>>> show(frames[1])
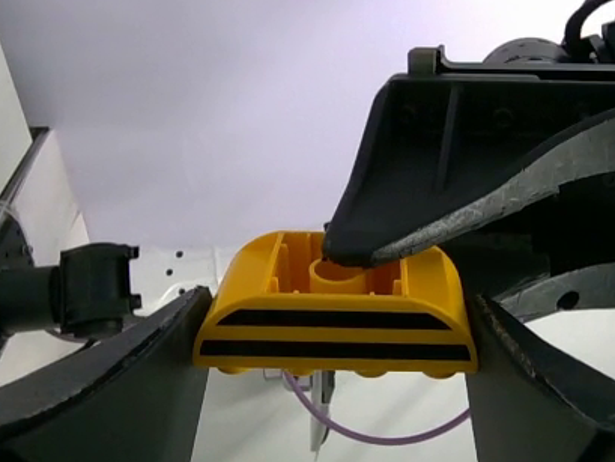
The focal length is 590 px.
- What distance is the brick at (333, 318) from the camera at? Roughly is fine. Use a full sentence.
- In this image, the depth of the brick at (333, 318) is roughly 12 centimeters.
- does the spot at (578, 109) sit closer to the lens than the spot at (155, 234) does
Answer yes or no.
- yes
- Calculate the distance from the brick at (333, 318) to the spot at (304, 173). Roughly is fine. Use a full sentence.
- The direct distance between the brick at (333, 318) and the spot at (304, 173) works out to 76 centimeters.
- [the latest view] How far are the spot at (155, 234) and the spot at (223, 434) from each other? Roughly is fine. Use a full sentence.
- The estimated distance from the spot at (223, 434) to the spot at (155, 234) is 63 centimeters.
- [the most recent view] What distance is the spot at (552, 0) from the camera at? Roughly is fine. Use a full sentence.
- The depth of the spot at (552, 0) is 75 centimeters.
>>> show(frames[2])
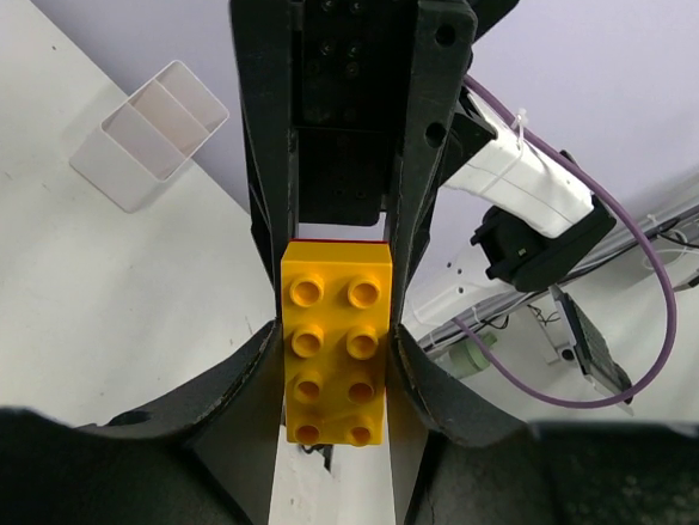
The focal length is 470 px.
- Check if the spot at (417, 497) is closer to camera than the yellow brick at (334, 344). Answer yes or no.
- yes
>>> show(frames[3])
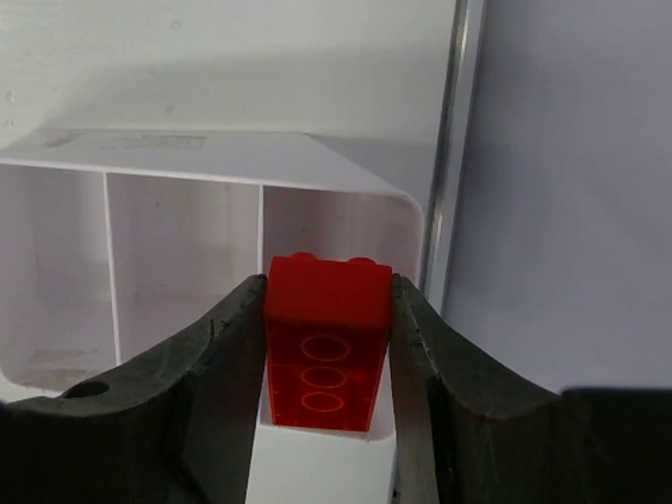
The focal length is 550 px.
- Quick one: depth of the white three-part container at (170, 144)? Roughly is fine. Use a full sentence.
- The camera sees the white three-part container at (170, 144) at a depth of 23 centimeters.
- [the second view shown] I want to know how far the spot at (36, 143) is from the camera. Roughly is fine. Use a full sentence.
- In camera coordinates, the spot at (36, 143) has a depth of 54 centimeters.
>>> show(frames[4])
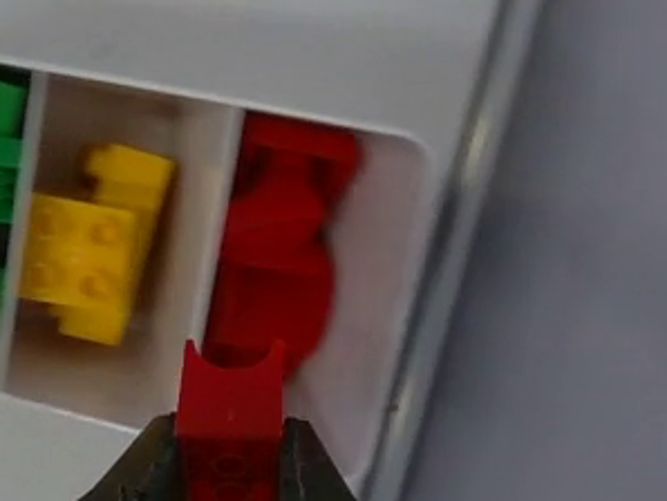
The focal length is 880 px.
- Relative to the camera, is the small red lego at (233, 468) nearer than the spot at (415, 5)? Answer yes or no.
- yes
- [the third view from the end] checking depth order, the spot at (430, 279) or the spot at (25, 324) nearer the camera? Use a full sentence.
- Comparing the spot at (430, 279) and the spot at (25, 324), the smaller distance from the camera belongs to the spot at (25, 324).
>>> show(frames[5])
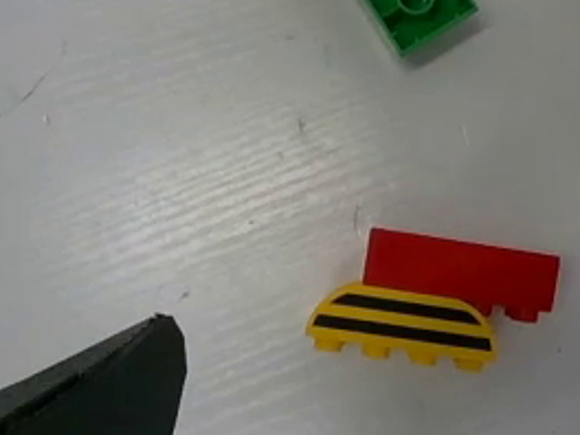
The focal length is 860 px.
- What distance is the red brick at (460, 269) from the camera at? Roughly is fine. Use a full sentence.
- The estimated depth of the red brick at (460, 269) from the camera is 28 centimeters.
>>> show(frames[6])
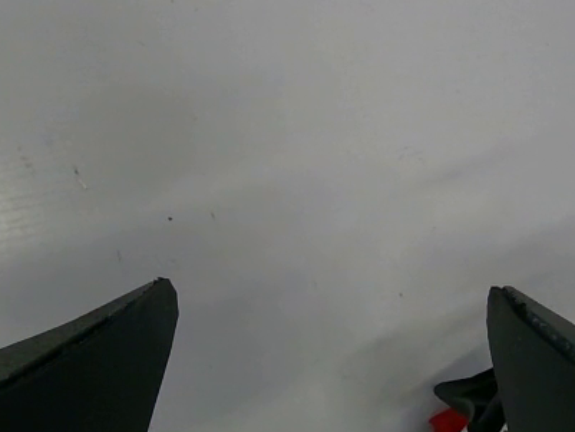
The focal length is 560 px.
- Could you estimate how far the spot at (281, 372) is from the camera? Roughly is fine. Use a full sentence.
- By my estimate, the spot at (281, 372) is 39 centimeters from the camera.
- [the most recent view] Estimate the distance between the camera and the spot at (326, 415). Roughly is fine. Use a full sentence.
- The distance from the camera to the spot at (326, 415) is 41 centimeters.
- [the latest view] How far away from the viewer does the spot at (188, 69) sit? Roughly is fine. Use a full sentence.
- The z-distance from the camera to the spot at (188, 69) is 38 centimeters.
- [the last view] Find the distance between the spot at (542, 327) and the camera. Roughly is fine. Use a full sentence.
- The spot at (542, 327) is at a depth of 10 centimeters.
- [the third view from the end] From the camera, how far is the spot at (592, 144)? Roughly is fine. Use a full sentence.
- The spot at (592, 144) has a depth from the camera of 35 centimeters.
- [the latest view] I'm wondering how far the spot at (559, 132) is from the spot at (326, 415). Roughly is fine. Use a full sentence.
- The spot at (559, 132) lies at a distance from the spot at (326, 415) of about 36 centimeters.
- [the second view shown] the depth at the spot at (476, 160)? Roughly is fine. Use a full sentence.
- By my estimate, the spot at (476, 160) is 33 centimeters from the camera.
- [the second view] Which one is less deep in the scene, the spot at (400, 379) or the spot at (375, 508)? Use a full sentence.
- For the spot at (400, 379) versus the spot at (375, 508), closer to the camera is the spot at (400, 379).
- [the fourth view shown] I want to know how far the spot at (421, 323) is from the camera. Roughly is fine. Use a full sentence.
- The camera depth at the spot at (421, 323) is 39 centimeters.
